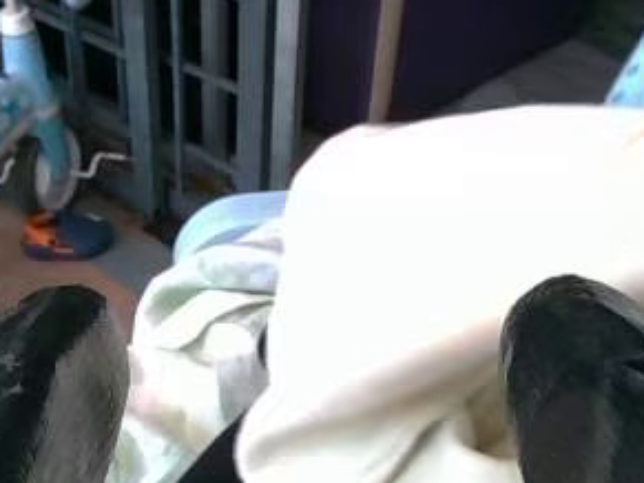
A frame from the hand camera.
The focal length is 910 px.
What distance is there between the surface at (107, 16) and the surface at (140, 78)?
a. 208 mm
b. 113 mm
b. 113 mm
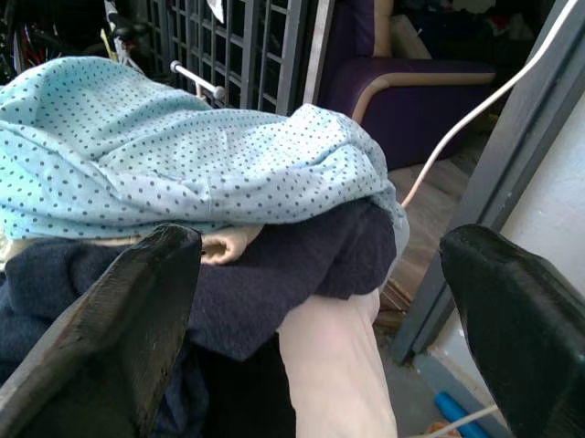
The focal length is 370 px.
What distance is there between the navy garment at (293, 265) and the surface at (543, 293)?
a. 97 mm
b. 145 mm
b. 145 mm
